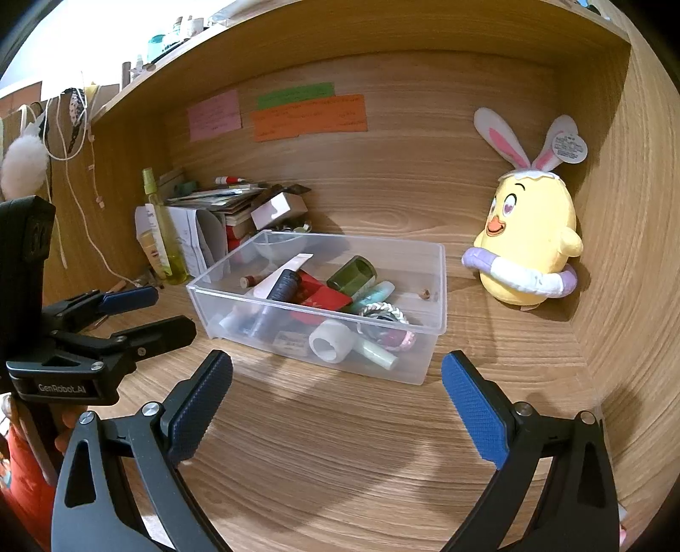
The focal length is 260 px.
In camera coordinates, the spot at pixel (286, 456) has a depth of 7 inches.
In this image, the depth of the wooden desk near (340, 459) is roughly 6 inches.
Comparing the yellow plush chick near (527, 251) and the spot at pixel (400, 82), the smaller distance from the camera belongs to the yellow plush chick near (527, 251).
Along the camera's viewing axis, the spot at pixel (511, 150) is 11 inches out.
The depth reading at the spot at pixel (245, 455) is 7 inches.
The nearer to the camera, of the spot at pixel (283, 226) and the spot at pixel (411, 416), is the spot at pixel (411, 416).
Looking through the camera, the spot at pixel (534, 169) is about 9 inches away.
